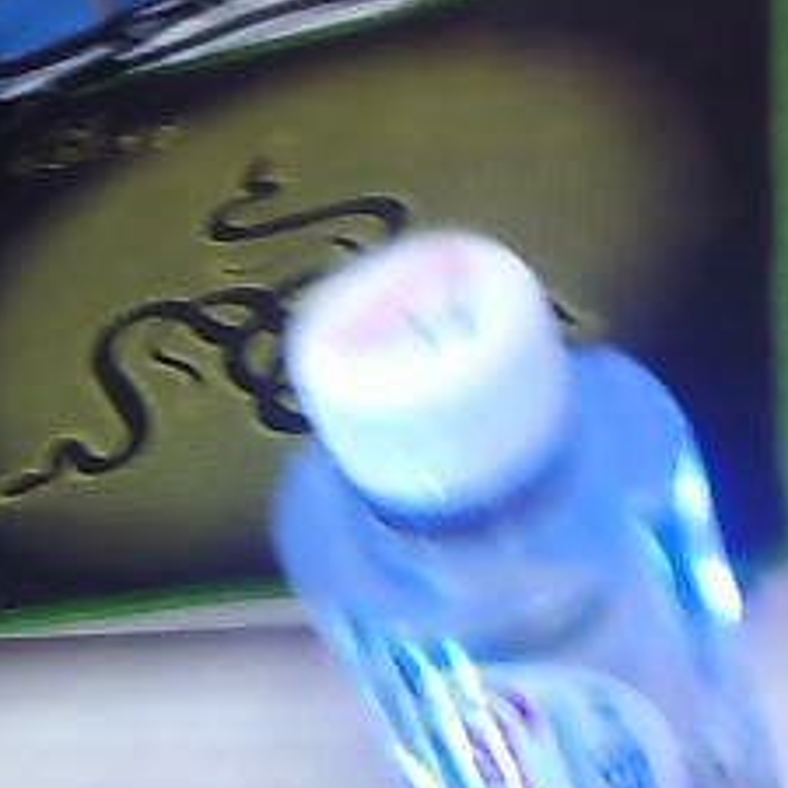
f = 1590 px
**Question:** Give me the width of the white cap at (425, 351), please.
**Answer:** 1.2 inches

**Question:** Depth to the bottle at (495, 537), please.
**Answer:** 7.8 inches

